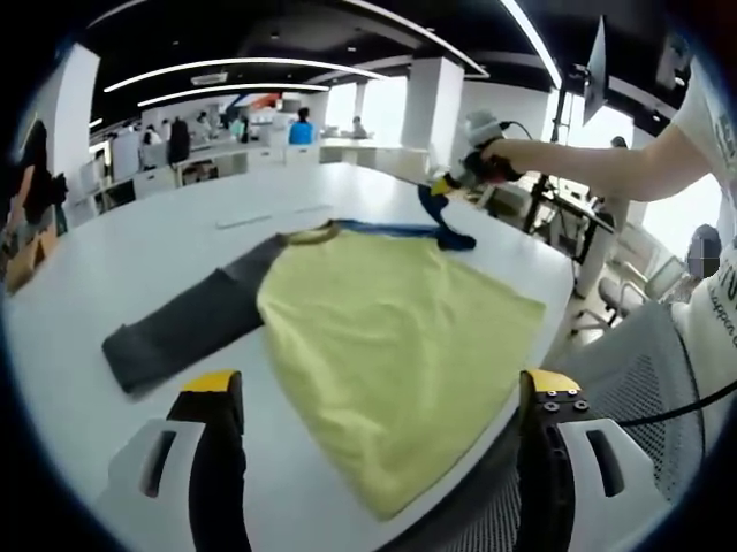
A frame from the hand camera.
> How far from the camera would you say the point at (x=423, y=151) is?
Looks like 3.239 metres.
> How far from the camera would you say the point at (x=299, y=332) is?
Looks like 0.248 metres.
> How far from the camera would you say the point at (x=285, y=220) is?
Looks like 0.501 metres.
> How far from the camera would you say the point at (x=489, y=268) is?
Looks like 0.424 metres.
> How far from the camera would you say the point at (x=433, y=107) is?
Looks like 3.592 metres.
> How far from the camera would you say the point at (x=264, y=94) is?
Looks like 4.506 metres.
